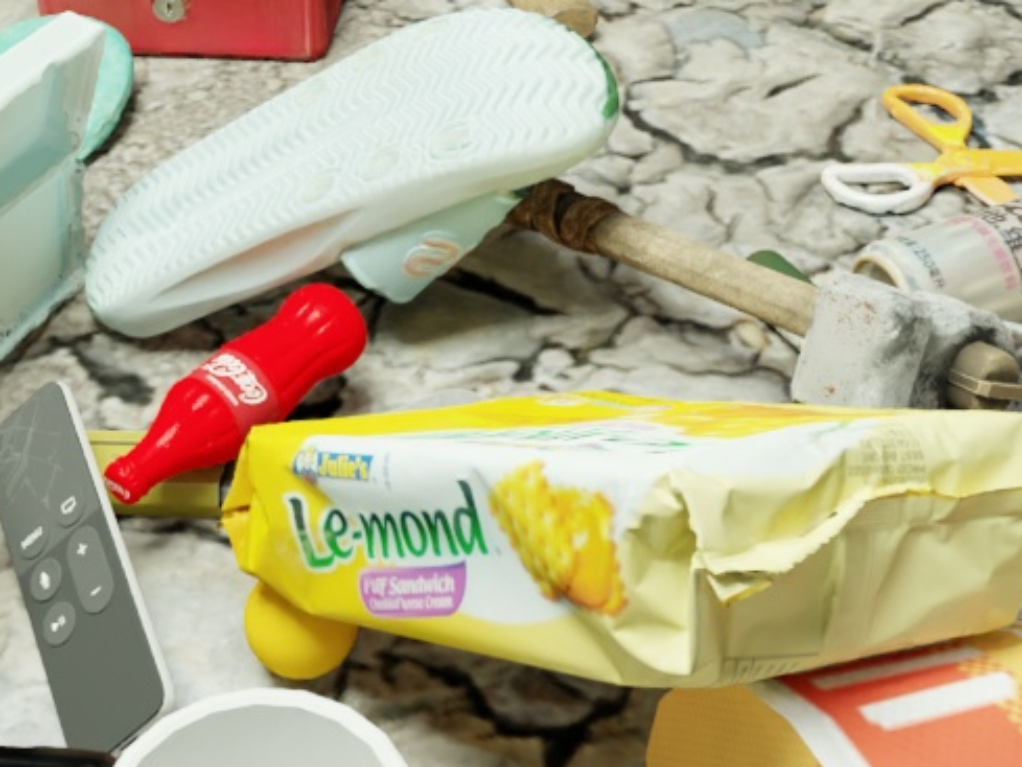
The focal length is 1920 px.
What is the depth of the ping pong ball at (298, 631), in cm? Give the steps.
Endpoints: (245, 604), (349, 653)
Actual size ~ 4.0 cm
Size in the image = sqrt((349 - 245)**2 + (653 - 604)**2) = 115 px
Distance = focal length * actual size / size in the image = 1920 * 4.0 / 115 = 66.8 cm
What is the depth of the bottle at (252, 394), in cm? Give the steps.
Endpoints: (112, 495), (355, 301)
Actual size ~ 11.8 cm
Size in the image = sqrt((355 - 112)**2 + (495 - 301)**2) = 311 px
Distance = focal length * actual size / size in the image = 1920 * 11.8 / 311 = 72.8 cm
